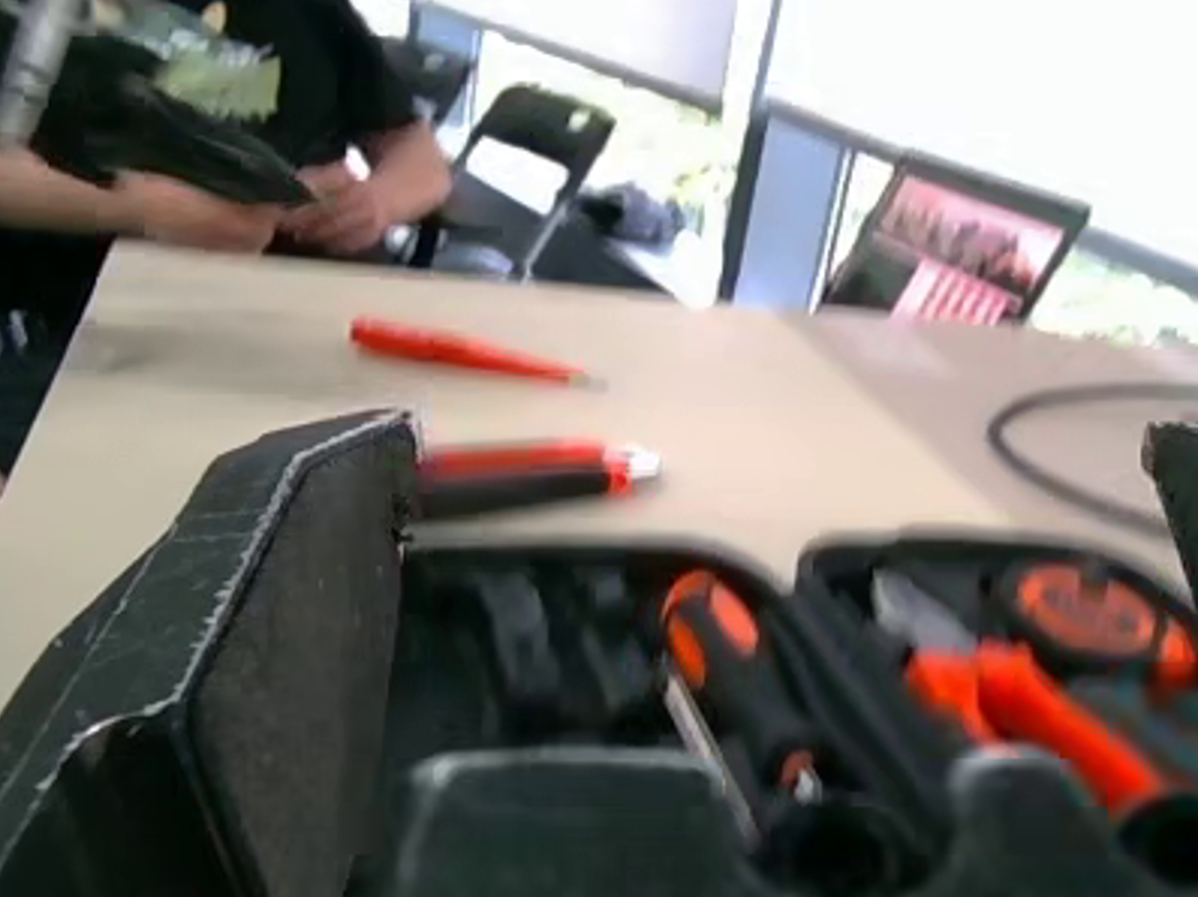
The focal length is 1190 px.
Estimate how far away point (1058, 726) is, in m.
0.310
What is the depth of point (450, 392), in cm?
53.7
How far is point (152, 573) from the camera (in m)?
0.066
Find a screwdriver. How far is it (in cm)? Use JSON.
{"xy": [711, 633], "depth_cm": 34.0}
